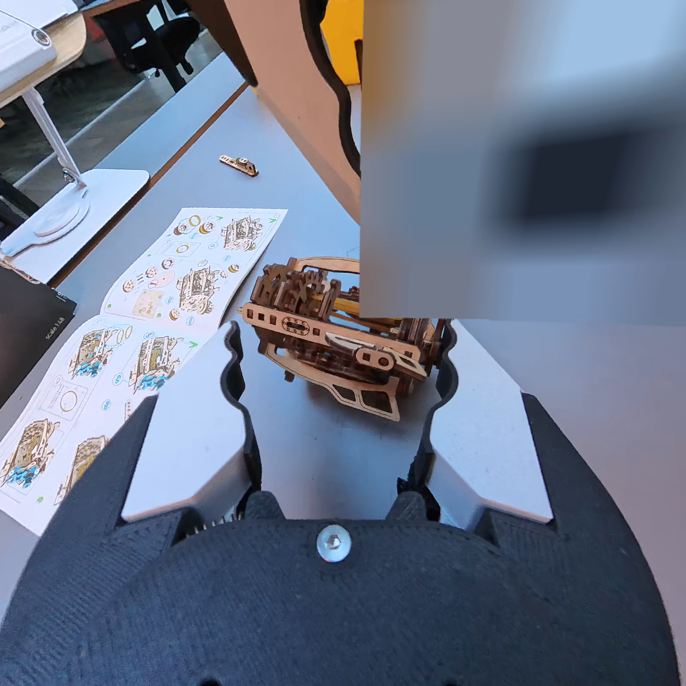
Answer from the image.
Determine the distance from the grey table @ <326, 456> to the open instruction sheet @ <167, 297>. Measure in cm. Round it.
About 20 centimetres
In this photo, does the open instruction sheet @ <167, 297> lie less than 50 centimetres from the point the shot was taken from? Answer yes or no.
Yes
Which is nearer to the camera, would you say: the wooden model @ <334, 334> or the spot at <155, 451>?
The spot at <155, 451>
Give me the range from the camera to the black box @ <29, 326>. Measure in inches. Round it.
About 10 inches
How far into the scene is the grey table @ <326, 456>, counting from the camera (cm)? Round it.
About 17 centimetres
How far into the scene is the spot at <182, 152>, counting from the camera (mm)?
About 414 millimetres
